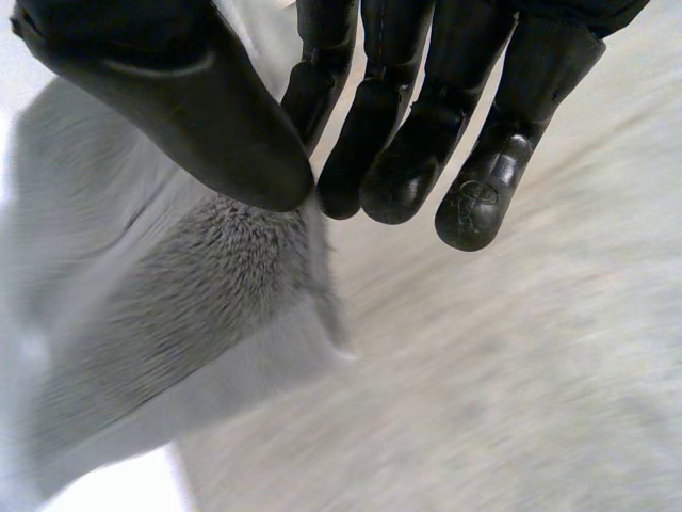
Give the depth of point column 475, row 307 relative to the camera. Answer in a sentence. The camera is separated from point column 475, row 307 by 56.5 cm.
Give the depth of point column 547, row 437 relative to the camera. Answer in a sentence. The camera is separated from point column 547, row 437 by 49.8 cm.
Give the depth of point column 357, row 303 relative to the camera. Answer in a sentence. The camera is separated from point column 357, row 303 by 60.5 cm.
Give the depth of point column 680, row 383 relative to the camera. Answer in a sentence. The camera is separated from point column 680, row 383 by 48.4 cm.
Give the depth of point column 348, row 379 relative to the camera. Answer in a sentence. The camera is separated from point column 348, row 379 by 57.4 cm.
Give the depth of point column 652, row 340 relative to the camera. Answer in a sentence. The camera is separated from point column 652, row 340 by 50.4 cm.
